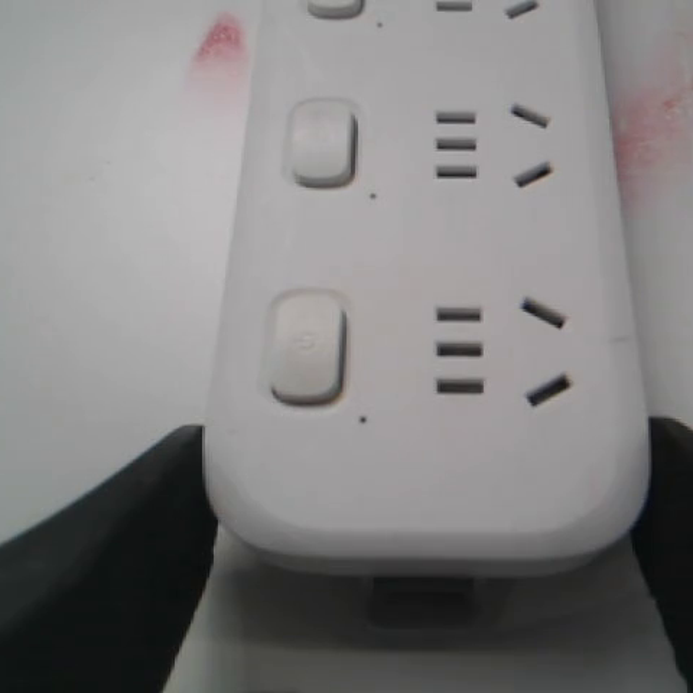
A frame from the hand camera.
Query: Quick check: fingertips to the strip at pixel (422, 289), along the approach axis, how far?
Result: 5 mm
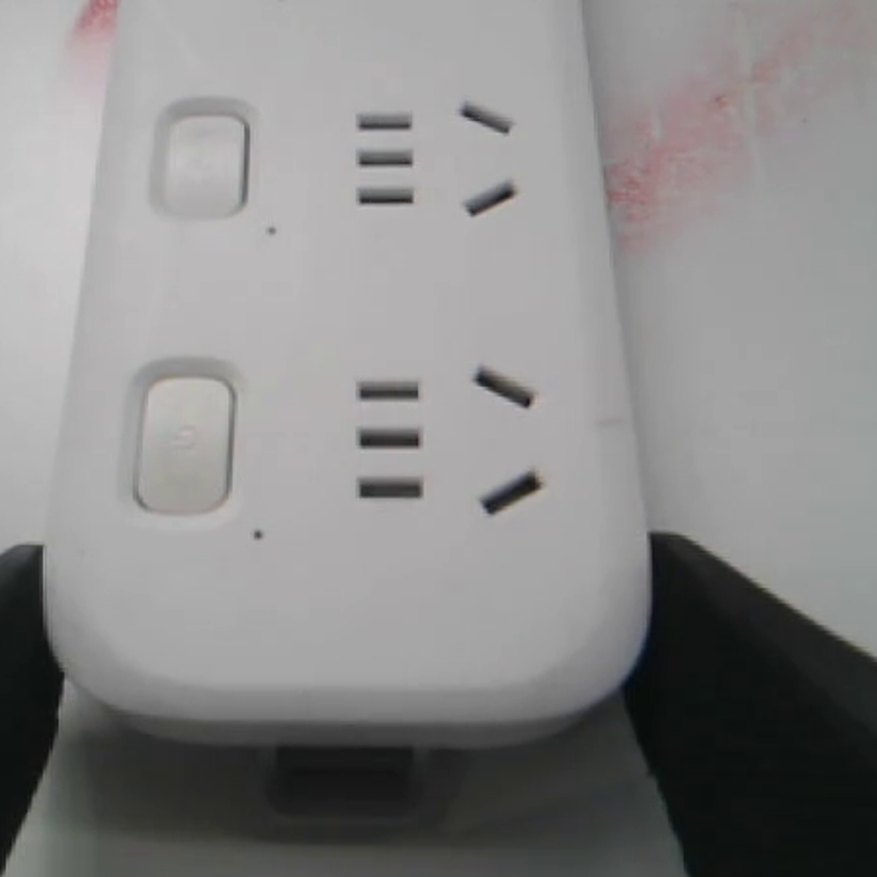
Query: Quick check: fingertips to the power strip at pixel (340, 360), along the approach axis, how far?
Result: 5 mm
